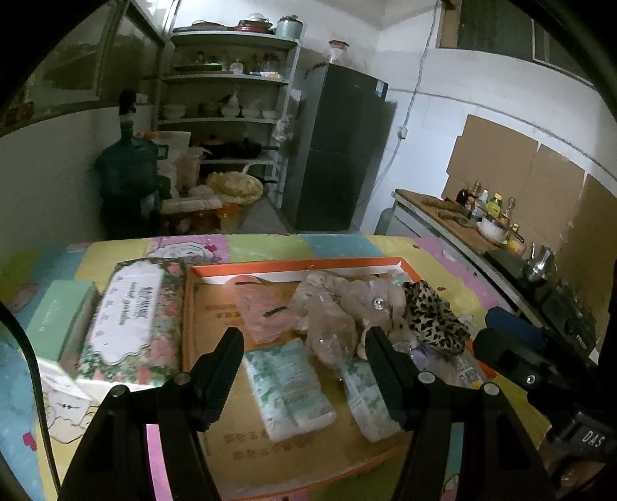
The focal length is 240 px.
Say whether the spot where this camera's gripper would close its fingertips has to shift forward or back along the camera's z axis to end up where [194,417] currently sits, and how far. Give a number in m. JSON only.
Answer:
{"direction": "back", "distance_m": 0.070}

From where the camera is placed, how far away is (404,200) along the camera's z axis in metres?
1.08

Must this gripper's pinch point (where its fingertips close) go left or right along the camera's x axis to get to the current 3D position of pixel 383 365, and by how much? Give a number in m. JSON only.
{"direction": "right", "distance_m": 0.033}

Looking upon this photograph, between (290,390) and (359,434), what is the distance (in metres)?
0.07

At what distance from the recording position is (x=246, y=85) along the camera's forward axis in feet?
4.86

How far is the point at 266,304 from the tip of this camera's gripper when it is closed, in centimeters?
9.7

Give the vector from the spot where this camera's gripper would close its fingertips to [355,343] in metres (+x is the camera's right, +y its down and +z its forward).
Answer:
(0.042, 0.029, 0.061)

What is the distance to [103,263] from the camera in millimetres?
252

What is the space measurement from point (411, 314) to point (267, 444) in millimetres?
166

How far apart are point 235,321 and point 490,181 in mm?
1530

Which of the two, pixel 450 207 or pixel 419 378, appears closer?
pixel 419 378

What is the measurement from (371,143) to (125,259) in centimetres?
202.1

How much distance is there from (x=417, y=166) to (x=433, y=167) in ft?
0.54

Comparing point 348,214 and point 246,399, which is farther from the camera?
point 348,214

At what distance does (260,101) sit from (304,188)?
866 millimetres

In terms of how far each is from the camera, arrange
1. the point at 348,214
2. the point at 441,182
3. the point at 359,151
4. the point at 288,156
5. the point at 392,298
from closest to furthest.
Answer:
the point at 392,298 → the point at 441,182 → the point at 359,151 → the point at 288,156 → the point at 348,214

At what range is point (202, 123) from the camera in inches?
60.42

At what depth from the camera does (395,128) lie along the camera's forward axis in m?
1.70

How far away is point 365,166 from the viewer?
1928 millimetres

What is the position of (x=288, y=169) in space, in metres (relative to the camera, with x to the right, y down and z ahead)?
(-0.170, -0.921, 2.060)

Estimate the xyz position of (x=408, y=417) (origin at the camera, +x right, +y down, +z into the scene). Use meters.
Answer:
(0.034, 0.049, 0.062)

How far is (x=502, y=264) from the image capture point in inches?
25.56

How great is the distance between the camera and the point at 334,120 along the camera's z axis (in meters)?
1.53

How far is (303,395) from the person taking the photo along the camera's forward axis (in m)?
0.15

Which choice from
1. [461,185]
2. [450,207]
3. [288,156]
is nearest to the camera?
[450,207]

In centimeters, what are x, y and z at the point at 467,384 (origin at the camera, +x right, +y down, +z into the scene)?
(16.2, 11.6, 17.6)

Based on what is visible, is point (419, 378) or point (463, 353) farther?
point (463, 353)
